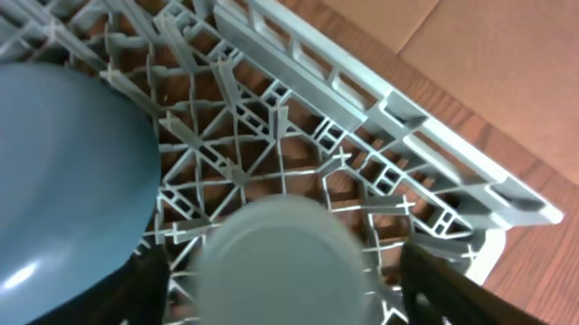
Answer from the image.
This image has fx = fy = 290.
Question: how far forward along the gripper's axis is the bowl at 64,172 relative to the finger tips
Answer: 7.4 centimeters.

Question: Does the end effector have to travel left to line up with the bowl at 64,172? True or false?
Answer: True.

